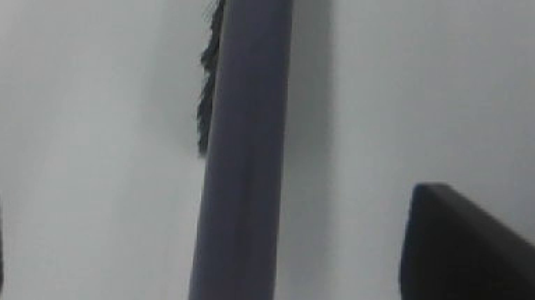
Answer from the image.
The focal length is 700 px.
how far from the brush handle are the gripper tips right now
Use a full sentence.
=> The Euclidean distance from the gripper fingertips to the brush handle is 160 millimetres.
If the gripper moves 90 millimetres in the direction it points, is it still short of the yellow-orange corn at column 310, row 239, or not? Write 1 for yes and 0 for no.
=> I can't find the yellow-orange corn in this picture.
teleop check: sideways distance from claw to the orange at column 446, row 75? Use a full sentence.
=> There isn't an orange in this view.
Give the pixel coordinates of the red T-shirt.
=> I don't see any red T-shirt in this image.
